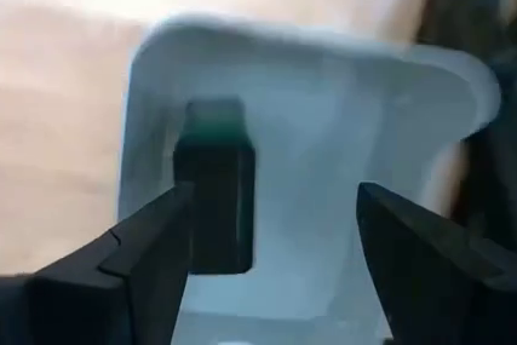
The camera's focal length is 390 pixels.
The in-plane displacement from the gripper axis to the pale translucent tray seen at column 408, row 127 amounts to 8.4 cm right and 2.1 cm down.
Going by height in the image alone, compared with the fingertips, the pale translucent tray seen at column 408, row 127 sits higher.
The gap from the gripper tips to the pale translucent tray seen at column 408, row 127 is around 13.9 cm.
